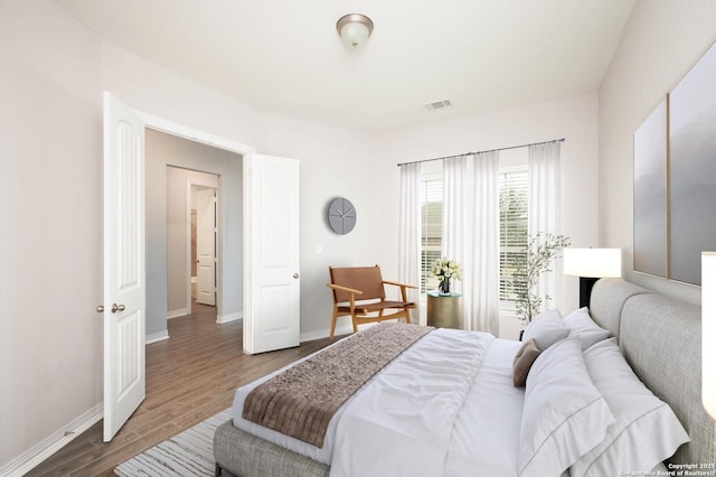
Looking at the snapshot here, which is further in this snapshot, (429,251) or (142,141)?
(429,251)

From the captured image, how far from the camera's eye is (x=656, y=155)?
1.69m

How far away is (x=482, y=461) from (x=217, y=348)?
3.47 m

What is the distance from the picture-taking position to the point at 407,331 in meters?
2.64

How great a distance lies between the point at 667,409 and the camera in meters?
1.02

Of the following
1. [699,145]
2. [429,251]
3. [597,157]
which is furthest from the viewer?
[429,251]

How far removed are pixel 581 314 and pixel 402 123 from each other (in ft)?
10.5

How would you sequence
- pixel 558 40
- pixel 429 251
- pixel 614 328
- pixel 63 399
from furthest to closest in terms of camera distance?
pixel 429 251
pixel 558 40
pixel 63 399
pixel 614 328

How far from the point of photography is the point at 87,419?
234cm

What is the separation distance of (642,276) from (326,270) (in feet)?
11.0

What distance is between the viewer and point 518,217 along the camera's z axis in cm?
400

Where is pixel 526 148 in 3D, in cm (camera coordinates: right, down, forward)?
(195, -104, 393)

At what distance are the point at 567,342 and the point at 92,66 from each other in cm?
358

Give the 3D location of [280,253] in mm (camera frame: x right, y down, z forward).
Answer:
(-904, 176, 3938)

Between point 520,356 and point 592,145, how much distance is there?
9.35 feet

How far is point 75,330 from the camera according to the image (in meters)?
2.32

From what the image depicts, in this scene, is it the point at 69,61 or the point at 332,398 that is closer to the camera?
the point at 332,398

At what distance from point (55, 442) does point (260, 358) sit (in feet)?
5.70

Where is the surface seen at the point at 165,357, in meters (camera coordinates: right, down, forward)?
(-2.06, 1.27, 3.62)

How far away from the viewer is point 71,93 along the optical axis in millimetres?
2297

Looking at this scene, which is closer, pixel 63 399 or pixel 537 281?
pixel 63 399

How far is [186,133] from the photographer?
3.20 m

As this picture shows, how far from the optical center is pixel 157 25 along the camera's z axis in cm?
243
